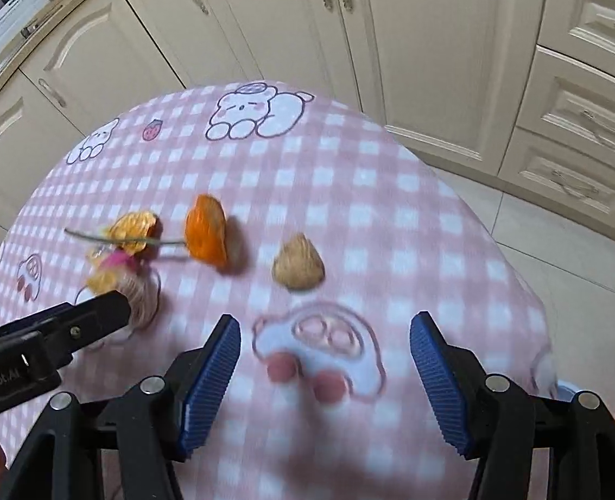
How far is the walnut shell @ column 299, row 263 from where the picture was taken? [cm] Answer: 16.1
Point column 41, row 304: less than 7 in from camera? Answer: No.
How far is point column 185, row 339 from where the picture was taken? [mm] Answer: 176
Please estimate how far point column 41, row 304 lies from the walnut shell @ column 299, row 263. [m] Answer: 0.247
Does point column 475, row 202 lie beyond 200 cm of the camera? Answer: No.
